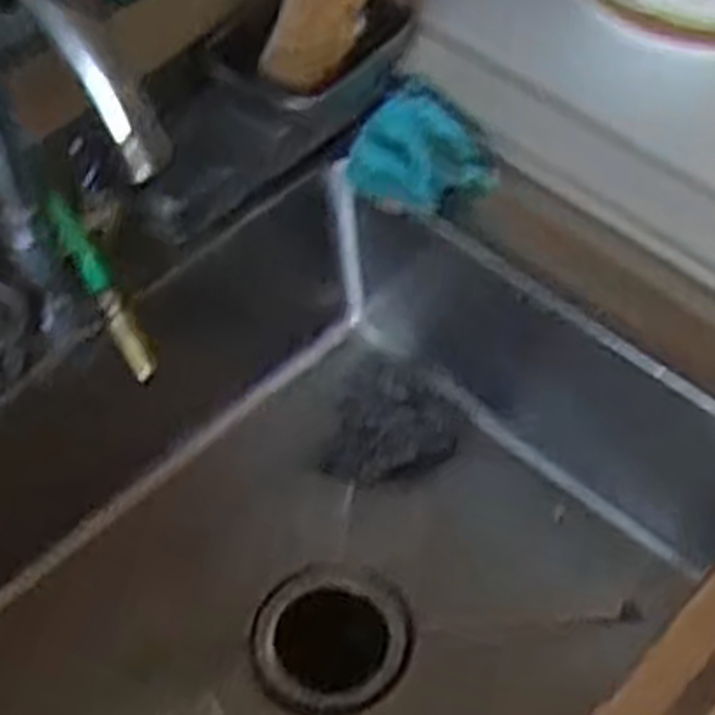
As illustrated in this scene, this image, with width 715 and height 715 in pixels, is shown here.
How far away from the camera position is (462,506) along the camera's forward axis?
3.443 ft

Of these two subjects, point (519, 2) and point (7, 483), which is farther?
point (7, 483)

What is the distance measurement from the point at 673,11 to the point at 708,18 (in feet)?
0.085

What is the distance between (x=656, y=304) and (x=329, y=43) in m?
0.296

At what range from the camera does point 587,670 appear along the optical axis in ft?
2.855

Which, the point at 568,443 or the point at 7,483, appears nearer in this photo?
the point at 568,443

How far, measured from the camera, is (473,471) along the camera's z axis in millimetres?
1001

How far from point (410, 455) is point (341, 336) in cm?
18.3

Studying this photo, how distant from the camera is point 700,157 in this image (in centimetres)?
78.7

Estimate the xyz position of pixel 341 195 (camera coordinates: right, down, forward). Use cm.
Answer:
(-1.2, -12.4, 93.5)

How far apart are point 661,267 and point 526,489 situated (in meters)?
0.243

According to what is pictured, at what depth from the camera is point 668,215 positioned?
80.8 cm

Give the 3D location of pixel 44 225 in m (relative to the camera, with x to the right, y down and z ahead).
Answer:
(-0.192, -0.081, 0.759)

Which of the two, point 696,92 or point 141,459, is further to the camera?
point 141,459

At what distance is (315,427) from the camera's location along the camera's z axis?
3.625ft

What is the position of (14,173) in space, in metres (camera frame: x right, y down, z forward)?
(-0.201, -0.108, 0.726)

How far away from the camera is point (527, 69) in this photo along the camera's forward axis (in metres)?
0.851

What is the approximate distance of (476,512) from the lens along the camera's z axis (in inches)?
41.17

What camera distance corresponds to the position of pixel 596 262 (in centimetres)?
85.1

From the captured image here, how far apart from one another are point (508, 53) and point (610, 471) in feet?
1.054

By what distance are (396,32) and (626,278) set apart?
0.242m

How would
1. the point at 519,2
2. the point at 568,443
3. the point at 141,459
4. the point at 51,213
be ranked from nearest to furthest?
the point at 51,213
the point at 519,2
the point at 568,443
the point at 141,459

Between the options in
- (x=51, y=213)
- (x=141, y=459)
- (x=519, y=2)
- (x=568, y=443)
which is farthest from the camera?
(x=141, y=459)
